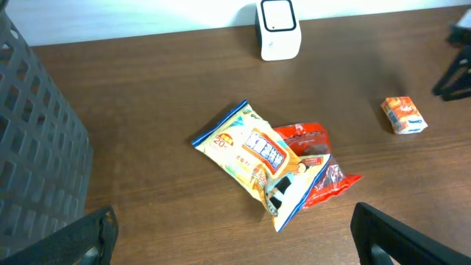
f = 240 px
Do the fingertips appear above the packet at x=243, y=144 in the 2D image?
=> nope
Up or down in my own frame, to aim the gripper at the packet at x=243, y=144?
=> down
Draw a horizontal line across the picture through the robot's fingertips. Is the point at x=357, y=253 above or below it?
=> below
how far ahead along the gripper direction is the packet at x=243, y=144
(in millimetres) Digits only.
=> 283
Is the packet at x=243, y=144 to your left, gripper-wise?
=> nope
